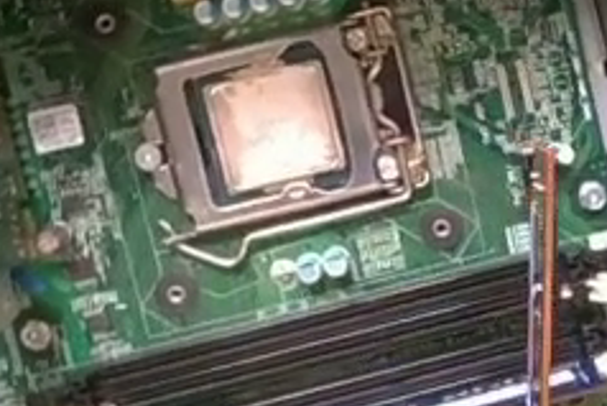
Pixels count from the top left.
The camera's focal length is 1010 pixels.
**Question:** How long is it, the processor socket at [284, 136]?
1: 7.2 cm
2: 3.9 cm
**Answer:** 1

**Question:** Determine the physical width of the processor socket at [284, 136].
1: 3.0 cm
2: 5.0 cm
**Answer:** 2

